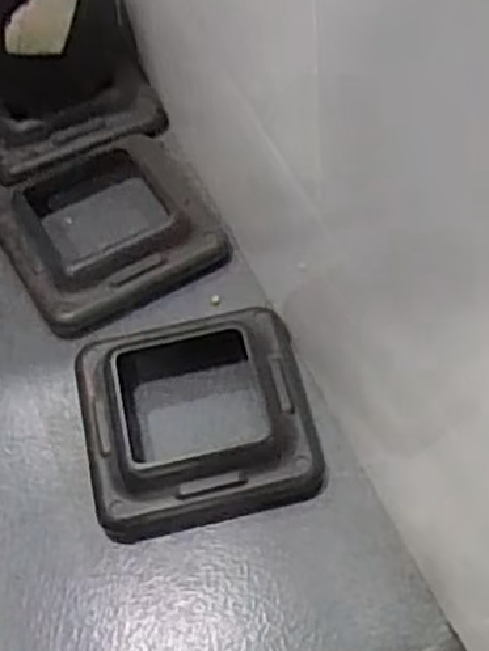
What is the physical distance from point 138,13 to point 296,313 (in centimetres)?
67.8

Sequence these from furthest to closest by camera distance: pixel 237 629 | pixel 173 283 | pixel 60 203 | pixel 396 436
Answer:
pixel 60 203 → pixel 173 283 → pixel 396 436 → pixel 237 629

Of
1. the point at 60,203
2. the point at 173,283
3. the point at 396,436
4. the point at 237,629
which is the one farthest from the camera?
the point at 60,203

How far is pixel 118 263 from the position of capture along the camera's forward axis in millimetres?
1654

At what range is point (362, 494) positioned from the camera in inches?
57.69

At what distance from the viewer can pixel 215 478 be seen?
1.422 meters

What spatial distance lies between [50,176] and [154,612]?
3.022ft

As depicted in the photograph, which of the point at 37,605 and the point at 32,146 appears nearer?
the point at 37,605

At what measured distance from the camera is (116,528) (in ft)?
4.653

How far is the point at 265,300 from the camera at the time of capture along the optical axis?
5.568ft

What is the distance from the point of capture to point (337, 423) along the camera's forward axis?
5.039ft

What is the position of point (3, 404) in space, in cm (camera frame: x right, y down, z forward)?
(-43.2, 14.7, 159.0)

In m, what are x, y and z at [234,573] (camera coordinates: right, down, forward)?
(-0.017, 0.407, 1.380)

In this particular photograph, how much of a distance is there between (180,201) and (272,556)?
74.6cm

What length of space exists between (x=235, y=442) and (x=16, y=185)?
77.3cm

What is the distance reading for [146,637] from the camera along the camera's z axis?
1.343 metres

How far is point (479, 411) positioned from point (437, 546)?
0.232 meters

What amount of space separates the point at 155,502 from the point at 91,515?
11.8cm

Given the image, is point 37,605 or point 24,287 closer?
point 37,605

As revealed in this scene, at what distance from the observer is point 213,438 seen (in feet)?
4.812

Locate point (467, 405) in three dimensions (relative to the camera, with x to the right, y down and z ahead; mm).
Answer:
(363, 131, 1367)

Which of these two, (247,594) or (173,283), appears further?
(173,283)

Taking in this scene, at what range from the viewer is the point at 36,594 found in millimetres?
1400
